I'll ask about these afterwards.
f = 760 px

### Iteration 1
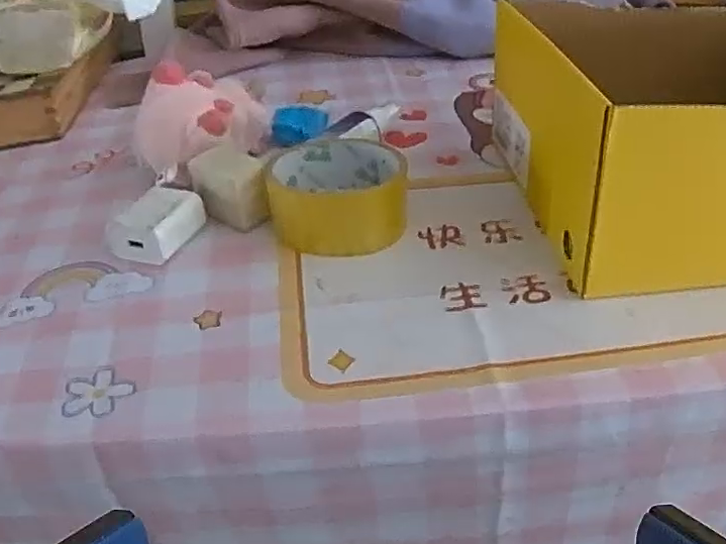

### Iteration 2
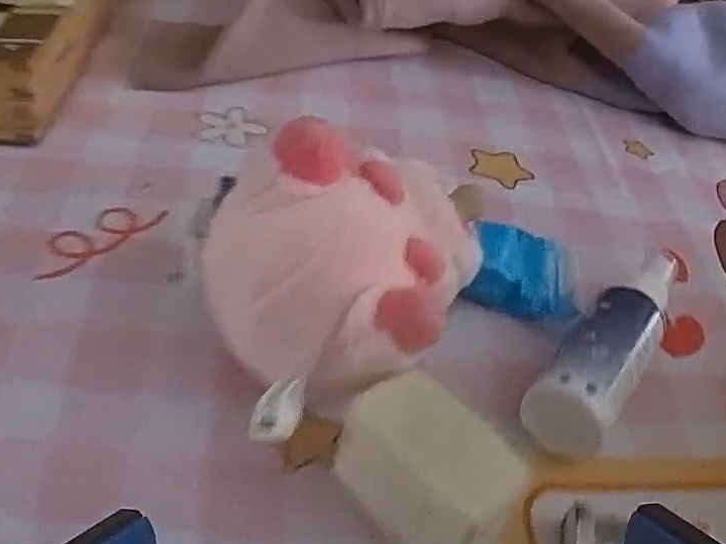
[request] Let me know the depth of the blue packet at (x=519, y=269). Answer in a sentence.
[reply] From the lens, the blue packet at (x=519, y=269) is about 307 millimeters away.
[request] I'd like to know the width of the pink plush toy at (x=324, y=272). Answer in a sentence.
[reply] For the pink plush toy at (x=324, y=272), the width is 80 millimeters.
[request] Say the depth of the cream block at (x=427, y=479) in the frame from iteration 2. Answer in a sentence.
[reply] From where the picture was taken, the cream block at (x=427, y=479) in the frame from iteration 2 is about 209 millimeters away.
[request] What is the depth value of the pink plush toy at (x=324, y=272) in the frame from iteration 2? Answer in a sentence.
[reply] The pink plush toy at (x=324, y=272) in the frame from iteration 2 lies at roughly 222 millimeters from the camera.
